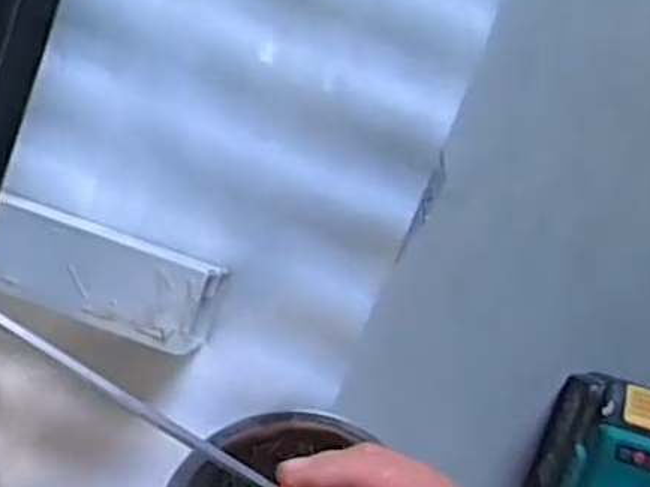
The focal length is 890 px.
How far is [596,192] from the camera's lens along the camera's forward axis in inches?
25.11

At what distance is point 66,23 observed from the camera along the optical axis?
2.095ft

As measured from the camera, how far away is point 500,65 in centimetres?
63.4

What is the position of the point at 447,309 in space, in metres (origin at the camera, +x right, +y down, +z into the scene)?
(0.084, 0.047, 0.631)

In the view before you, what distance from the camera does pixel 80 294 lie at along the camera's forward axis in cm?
53.8

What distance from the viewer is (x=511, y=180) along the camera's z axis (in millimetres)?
639

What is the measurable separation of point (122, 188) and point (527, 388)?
1.054ft

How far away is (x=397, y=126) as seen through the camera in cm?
62.1

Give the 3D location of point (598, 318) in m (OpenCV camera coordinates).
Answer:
(0.190, 0.054, 0.641)

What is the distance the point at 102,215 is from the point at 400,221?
213mm

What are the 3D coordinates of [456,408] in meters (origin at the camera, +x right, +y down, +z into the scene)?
(0.091, 0.116, 0.626)

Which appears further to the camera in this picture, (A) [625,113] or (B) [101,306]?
(A) [625,113]

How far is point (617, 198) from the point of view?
63.8 cm

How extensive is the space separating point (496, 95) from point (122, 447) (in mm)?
357

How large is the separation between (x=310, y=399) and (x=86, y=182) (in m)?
0.225

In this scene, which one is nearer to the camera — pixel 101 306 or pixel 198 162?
pixel 101 306

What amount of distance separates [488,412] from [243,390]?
17.4 centimetres

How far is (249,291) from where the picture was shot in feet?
2.066

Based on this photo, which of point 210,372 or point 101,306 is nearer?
point 101,306

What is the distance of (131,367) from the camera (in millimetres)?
628

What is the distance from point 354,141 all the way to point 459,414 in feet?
0.664
